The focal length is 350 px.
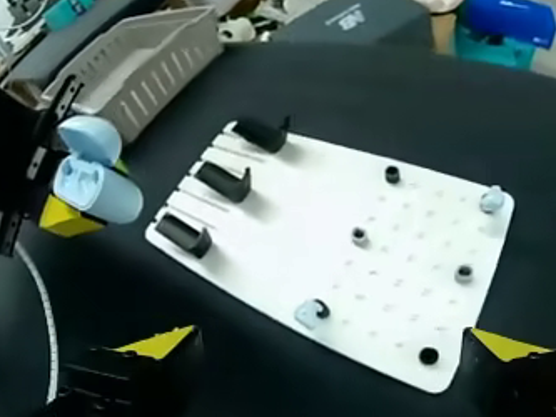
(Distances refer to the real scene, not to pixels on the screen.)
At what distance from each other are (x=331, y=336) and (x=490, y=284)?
0.12 metres

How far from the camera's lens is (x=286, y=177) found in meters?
0.31

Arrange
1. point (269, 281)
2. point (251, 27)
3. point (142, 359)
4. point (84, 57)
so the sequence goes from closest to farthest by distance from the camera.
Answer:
point (142, 359) < point (269, 281) < point (84, 57) < point (251, 27)

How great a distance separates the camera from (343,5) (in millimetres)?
707

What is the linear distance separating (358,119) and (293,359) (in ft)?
0.76

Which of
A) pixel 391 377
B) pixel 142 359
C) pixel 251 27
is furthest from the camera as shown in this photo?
pixel 251 27

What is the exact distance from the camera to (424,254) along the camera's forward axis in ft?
0.76

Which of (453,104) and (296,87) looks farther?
(296,87)

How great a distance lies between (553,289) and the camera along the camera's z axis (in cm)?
18.5

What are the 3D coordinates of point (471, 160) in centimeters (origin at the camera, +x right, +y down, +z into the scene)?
(16.3, -4.1, 26.5)

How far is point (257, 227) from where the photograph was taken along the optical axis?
0.29 meters

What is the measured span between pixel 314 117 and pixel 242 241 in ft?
0.50

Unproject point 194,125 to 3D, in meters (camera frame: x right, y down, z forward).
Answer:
(-0.106, -0.102, 0.425)

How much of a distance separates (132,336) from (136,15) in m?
1.35

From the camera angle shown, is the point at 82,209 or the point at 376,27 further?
the point at 376,27

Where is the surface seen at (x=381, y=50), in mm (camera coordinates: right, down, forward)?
(123, -196, 390)

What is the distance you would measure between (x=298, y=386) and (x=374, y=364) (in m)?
0.06

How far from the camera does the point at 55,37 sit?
1535mm

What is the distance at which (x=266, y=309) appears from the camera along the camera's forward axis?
0.827ft

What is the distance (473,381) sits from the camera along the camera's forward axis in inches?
3.17

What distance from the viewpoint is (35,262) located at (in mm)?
404

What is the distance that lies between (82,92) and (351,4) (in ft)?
2.06
